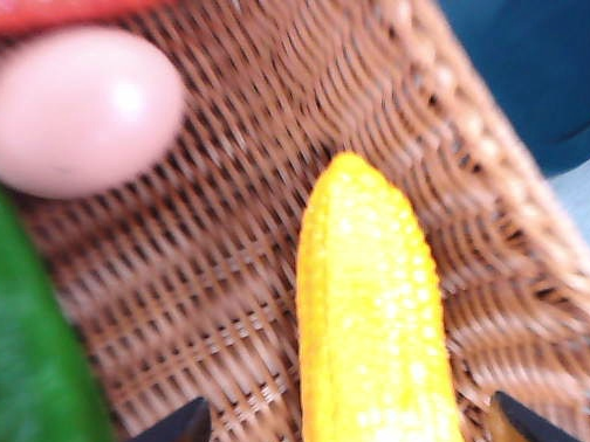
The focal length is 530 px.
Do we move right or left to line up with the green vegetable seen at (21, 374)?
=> Left.
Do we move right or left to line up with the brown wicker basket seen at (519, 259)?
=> Right.
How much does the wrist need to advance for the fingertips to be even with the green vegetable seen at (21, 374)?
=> 2.8 cm.
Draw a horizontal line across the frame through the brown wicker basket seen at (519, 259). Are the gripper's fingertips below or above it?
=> Below.
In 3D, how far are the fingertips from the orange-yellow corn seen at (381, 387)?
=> 2.6 cm.
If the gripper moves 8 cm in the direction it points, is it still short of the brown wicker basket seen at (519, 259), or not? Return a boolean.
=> False
